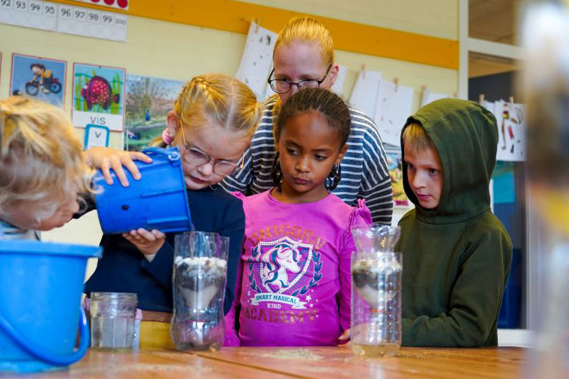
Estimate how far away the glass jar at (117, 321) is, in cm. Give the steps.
Edge pixels: (113, 292), (113, 349)
Real size ≈ 9.4 cm
Size in pixels = 349 - 292 = 57 px
Focal length ≈ 670 px
Distance = focal length · real size / size in pixels = 670 · 9.4 / 57 = 110.5 cm
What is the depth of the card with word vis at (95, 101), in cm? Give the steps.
Edge pixels: (112, 67), (112, 131)
Real size ≈ 30.3 cm
Size in pixels = 131 - 67 = 64 px
Distance = focal length · real size / size in pixels = 670 · 30.3 / 64 = 317.2 cm
